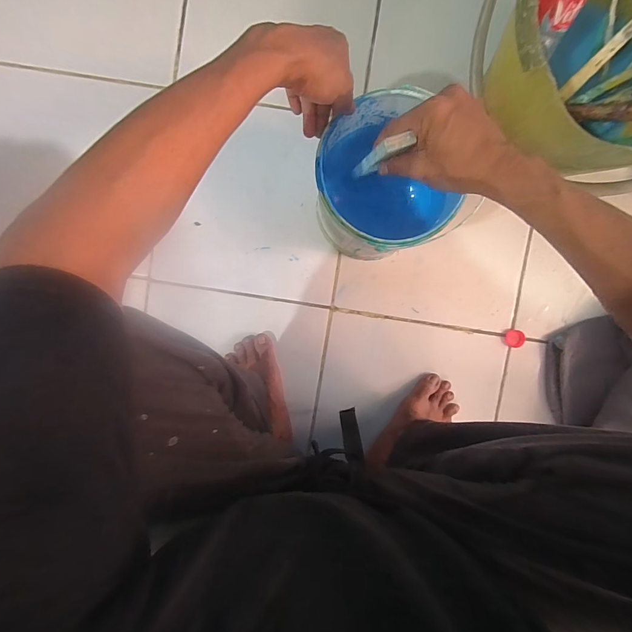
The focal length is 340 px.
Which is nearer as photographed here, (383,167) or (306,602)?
(306,602)

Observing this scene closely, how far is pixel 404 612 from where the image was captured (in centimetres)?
21.4

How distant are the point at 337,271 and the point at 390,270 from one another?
9.2cm

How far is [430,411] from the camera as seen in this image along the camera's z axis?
0.57m

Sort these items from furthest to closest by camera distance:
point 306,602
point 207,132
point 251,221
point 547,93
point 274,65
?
point 251,221
point 547,93
point 274,65
point 207,132
point 306,602

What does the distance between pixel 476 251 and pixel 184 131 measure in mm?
513

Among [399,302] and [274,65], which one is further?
[399,302]

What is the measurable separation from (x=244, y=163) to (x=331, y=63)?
27.4 centimetres

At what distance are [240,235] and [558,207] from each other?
44.7cm

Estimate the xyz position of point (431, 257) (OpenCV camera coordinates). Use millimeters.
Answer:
(197, -101, 588)

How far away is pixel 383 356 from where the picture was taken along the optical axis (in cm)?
58.3

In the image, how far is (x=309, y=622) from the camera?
201 mm

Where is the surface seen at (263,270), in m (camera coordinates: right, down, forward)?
(-0.089, -0.078, 0.587)

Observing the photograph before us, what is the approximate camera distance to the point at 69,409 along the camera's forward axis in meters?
0.17

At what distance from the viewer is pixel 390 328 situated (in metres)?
0.59

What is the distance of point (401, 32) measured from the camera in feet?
1.84

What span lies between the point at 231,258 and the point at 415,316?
0.33 m

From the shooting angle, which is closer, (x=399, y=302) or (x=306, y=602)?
(x=306, y=602)

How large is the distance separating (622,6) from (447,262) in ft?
1.31

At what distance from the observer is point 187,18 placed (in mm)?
547

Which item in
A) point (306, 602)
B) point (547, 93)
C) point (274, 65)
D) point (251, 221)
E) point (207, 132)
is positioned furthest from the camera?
point (251, 221)

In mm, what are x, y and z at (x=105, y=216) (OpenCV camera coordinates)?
(-125, -59, 202)

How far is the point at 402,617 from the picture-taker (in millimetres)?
211
